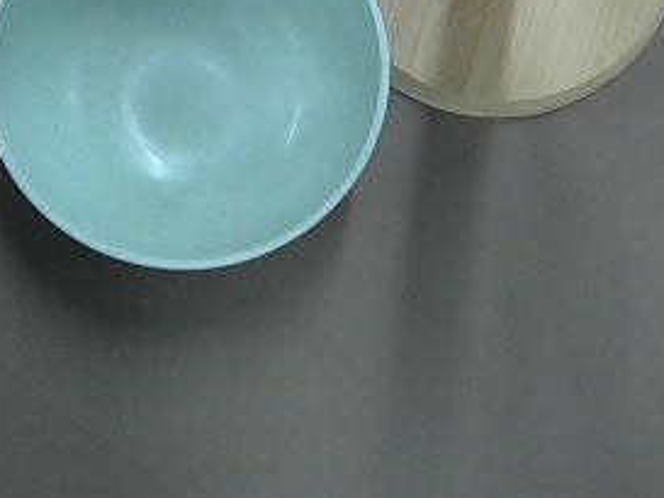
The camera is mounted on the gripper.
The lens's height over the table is 423 mm.
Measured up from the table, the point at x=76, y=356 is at 0 mm.
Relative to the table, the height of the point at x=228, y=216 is 25 mm.
